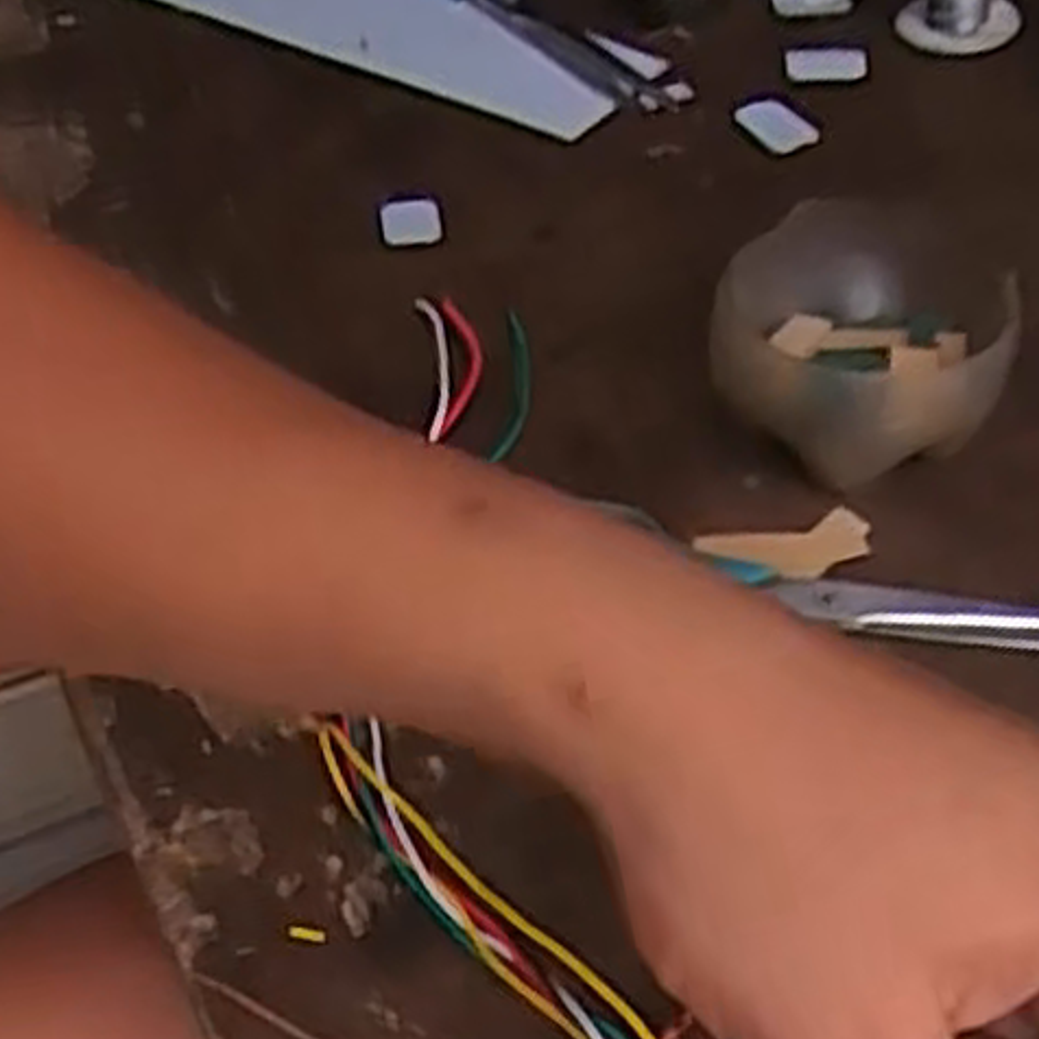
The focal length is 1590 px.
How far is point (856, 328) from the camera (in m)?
0.488
